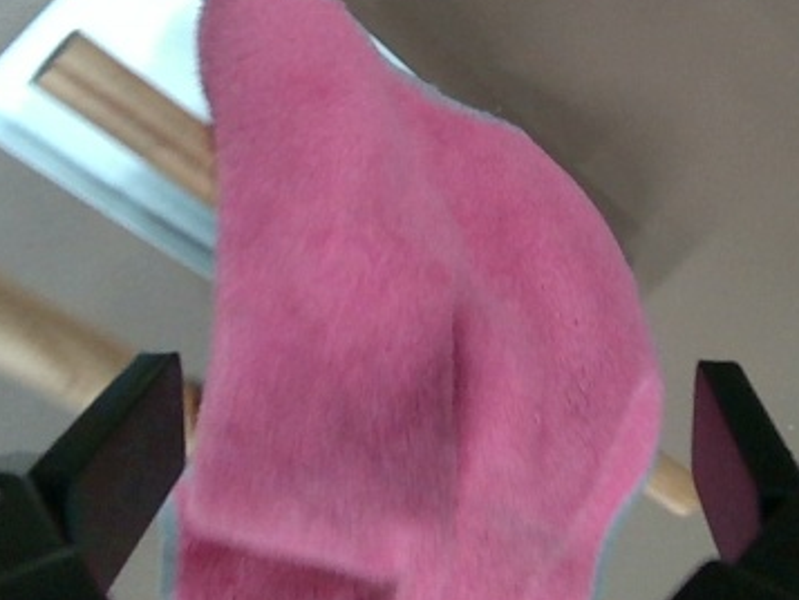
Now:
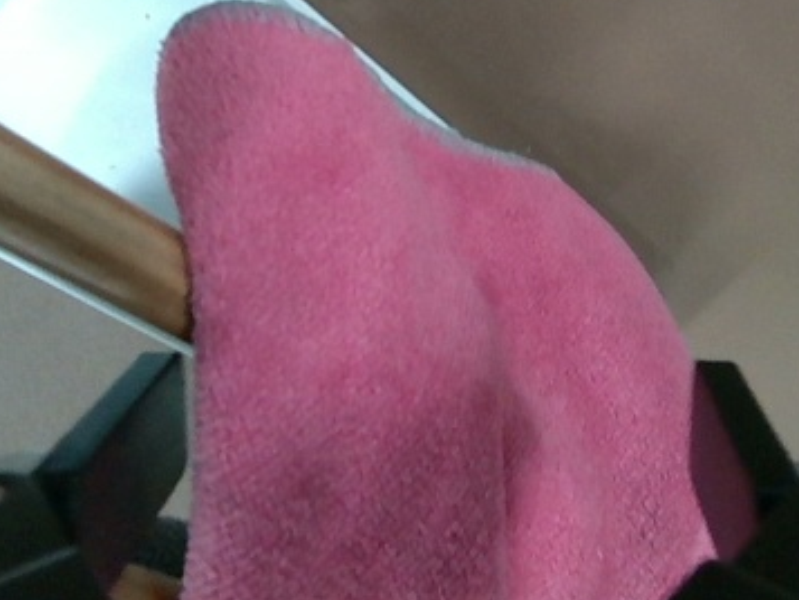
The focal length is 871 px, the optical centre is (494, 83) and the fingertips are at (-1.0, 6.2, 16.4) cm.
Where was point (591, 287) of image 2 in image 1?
[547, 219]
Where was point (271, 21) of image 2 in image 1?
out of view
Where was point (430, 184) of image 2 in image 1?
[410, 125]
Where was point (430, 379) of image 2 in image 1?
[394, 250]
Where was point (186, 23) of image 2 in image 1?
out of view
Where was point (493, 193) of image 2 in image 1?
[466, 141]
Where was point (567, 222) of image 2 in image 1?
[530, 169]
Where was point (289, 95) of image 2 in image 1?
[292, 32]
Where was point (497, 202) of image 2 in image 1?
[470, 148]
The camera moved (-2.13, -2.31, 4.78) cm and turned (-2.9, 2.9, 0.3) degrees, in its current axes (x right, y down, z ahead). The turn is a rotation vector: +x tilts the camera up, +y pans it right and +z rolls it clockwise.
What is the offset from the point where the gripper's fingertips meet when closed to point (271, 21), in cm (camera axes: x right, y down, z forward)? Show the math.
In image 1: out of view, so can't triangulate
Depth ≈ 16.0 cm
Right of the camera = (x − centre x) × depth / focal length = (271 − 494) × 16.0 / 871 = -4.1 cm
Down from the camera = (y − centre y) × depth / focal length = (21 − 83) × 16.0 / 871 = -1.1 cm
Offset = (right, down, depth) − fingertips = (-4.1, -1.1, 16.0) − (-1.0, 6.2, 16.4) = (-3.1, -7.3, -0.4) cm
Between the fingers? no
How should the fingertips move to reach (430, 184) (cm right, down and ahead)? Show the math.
In image 1: (410, 125)
Lens distortion: small
Corrected for the turn = (410, 125) rotated by (2.9, -2.9, -0.3) degrees = (365, 82)
Disparity in y = 82 − 184 = -102 px
Pixels from centre = 82 − 83 = -1 px
Depth = (focal length × move down − pixels from centre × move ahead) / disparity = (871 × (-2.31) − (-1) × 4.78) / (-102) = (-2012.01 − (-4.78)) / (-102) = -2007.23 / (-102) = 19.7 cm
Right of the camera = (x − centre x) × depth / focal length = (430 − 494) × 19.7 / 871 = -1.4 cm
Down from the camera = (y − centre y) × depth / focal length = (184 − 83) × 19.7 / 871 = 2.3 cm
Offset = (right, down, depth) − fingertips = (-1.4, 2.3, 19.7) − (-1.0, 6.2, 16.4) = (-0.4, -3.9, 3.3) cm
Between the fingers? no
